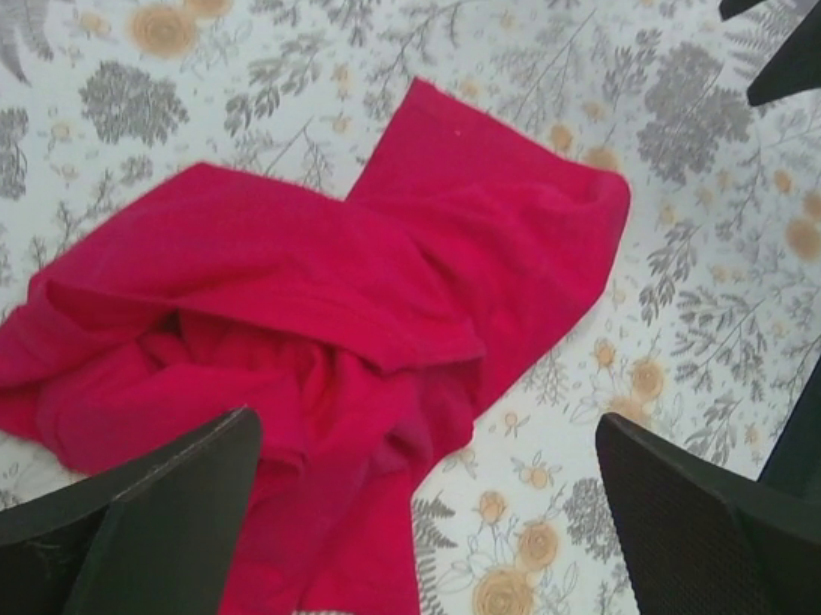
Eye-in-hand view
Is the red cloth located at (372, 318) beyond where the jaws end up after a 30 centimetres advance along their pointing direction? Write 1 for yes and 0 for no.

0

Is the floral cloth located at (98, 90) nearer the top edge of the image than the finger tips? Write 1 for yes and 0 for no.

1.

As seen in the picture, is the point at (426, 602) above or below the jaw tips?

Below.

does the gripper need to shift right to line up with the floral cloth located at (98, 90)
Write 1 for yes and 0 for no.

0

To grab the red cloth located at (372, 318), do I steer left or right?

Left.

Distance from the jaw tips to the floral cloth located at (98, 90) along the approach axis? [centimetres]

27.4 centimetres.

